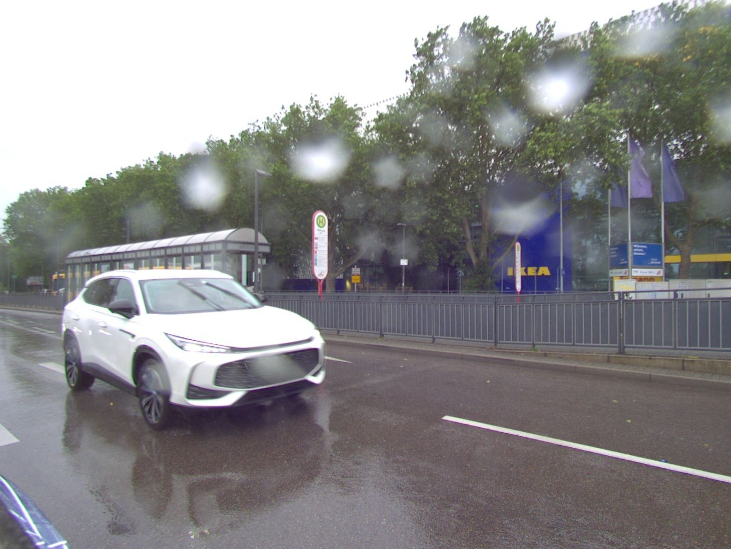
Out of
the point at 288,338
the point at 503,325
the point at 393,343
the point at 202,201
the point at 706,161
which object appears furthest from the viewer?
the point at 202,201

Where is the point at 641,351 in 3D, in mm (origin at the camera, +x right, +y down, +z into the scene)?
(4217, 1135, 6875)

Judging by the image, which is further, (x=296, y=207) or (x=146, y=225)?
(x=146, y=225)

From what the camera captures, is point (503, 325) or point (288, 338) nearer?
point (288, 338)

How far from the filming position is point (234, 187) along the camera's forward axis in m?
44.8

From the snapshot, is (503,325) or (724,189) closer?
(503,325)

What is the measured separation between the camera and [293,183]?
38099 millimetres

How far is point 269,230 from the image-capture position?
181ft

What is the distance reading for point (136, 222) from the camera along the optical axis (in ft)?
197

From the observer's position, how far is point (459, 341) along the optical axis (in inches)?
365

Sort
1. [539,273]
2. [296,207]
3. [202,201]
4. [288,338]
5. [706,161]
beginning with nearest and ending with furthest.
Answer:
1. [288,338]
2. [706,161]
3. [296,207]
4. [202,201]
5. [539,273]

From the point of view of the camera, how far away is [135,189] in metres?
58.4

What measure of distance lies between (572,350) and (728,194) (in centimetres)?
2944

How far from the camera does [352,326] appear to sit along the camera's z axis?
36.0 ft

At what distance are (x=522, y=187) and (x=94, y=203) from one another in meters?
54.9

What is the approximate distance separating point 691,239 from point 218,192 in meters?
36.8

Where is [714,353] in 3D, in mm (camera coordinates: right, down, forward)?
(4906, 1082, 6286)

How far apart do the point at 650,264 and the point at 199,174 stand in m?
40.3

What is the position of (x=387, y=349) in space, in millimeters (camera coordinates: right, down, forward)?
(455, 1482, 9409)

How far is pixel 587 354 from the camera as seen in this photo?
7.18 metres

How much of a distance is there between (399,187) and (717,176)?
22869mm

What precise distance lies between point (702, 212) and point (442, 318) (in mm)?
28277

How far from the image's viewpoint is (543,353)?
7706 millimetres
